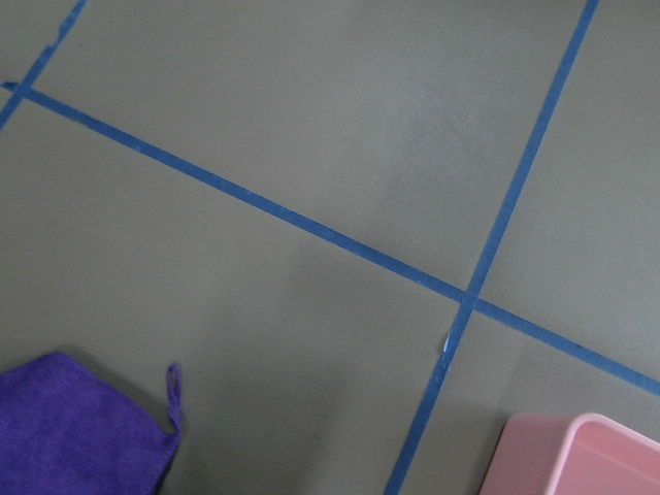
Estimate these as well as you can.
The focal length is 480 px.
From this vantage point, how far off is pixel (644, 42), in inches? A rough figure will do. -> 17 inches
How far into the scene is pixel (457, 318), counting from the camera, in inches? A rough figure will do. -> 15 inches
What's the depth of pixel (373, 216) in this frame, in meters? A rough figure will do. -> 0.40 meters
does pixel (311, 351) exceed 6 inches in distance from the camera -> yep
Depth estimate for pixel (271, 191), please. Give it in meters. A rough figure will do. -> 0.41 meters
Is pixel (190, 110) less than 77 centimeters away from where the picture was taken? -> yep
